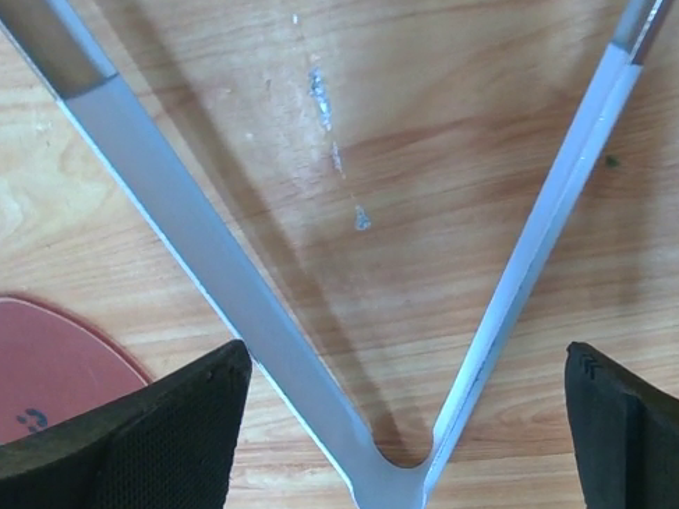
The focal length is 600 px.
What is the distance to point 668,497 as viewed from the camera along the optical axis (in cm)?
7.7

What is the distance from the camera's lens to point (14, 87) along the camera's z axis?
6.69 inches

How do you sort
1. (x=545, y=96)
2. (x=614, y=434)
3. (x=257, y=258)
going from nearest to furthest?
1. (x=614, y=434)
2. (x=545, y=96)
3. (x=257, y=258)

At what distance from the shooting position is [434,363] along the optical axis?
0.176 metres

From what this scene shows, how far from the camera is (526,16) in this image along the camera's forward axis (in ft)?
0.420

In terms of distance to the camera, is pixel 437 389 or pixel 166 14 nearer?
pixel 166 14

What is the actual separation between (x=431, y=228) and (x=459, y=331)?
0.033 meters

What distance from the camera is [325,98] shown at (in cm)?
14.9

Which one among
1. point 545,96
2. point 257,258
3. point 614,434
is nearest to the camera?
point 614,434

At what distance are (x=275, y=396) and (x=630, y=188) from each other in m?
0.126

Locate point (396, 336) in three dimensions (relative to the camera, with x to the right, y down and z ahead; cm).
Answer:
(1.7, 2.4, 17.6)

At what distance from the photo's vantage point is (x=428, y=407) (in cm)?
18.5

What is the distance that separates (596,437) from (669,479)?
3.7 cm

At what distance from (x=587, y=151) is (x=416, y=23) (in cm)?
4.9

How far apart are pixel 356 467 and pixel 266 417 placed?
3.6 cm

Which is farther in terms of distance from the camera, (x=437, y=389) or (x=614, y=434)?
(x=437, y=389)

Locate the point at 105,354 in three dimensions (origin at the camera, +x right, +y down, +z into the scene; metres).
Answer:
(-0.075, 0.033, 0.206)

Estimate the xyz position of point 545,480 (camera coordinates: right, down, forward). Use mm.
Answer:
(68, 75, 187)

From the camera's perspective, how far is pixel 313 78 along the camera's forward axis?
0.147 metres

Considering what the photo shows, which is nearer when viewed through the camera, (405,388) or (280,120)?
(280,120)

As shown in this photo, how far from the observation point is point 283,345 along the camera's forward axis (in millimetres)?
172

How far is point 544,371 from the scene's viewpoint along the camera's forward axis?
168mm

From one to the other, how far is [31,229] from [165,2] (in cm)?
8.3
